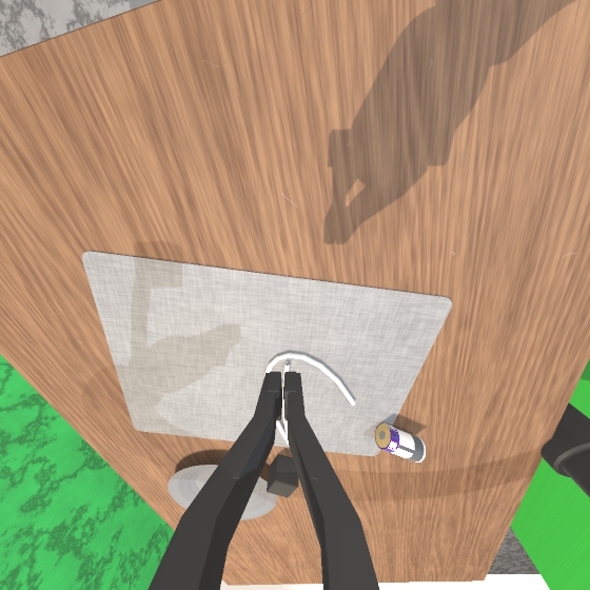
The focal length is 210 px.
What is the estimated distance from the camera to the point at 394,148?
17.6 cm

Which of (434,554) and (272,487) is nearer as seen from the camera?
(272,487)

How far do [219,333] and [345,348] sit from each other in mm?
153

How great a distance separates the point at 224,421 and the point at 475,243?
1.284ft

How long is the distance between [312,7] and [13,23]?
1361 mm

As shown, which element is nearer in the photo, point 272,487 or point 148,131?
point 148,131

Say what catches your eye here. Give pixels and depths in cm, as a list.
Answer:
- battery (399, 443): 29.2 cm
- cube (282, 476): 33.5 cm

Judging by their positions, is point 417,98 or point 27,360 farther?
point 27,360

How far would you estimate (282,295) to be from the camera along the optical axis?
23.4cm

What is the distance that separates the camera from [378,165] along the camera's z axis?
0.18 m

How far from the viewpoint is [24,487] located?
1.227 feet

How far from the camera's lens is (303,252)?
0.21 m

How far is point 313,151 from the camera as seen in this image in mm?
178

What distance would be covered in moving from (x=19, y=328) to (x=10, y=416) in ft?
0.82

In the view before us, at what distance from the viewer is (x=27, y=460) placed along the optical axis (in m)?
0.38

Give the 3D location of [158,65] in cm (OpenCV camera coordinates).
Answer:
(-10.1, -17.0, 15.9)

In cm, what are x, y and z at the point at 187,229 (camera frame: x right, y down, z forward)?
(-10.5, -6.4, 20.9)

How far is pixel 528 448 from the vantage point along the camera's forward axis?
0.34 m
